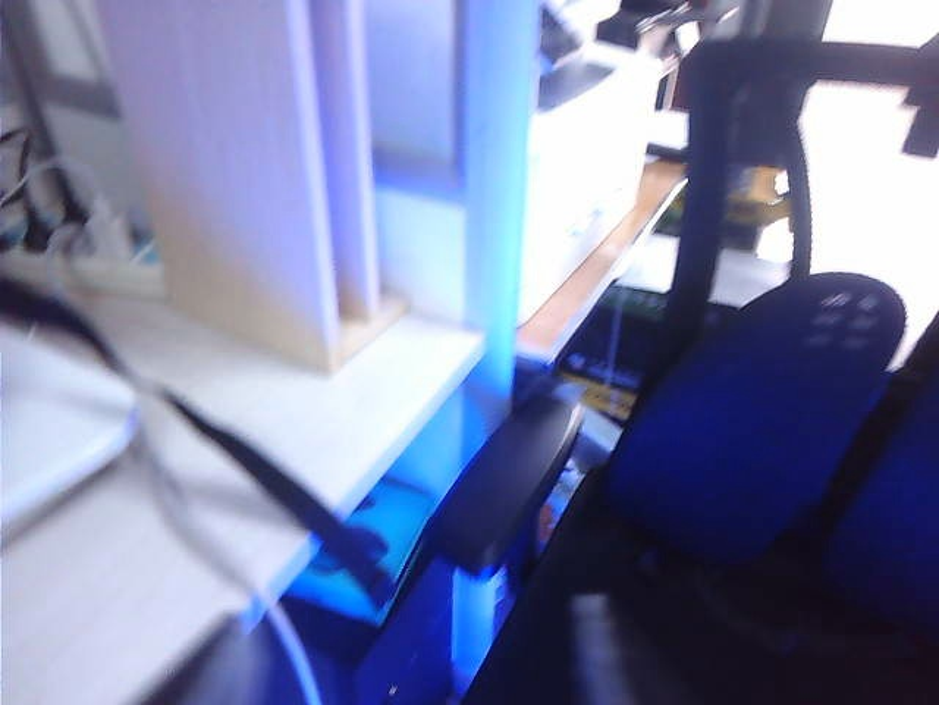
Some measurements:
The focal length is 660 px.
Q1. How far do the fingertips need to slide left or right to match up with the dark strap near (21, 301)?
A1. Left by 282 mm.

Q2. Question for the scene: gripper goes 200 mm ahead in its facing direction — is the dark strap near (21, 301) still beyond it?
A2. Yes.

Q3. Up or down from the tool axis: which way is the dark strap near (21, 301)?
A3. Down.

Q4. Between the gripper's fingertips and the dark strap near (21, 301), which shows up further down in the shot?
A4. The gripper's fingertips.

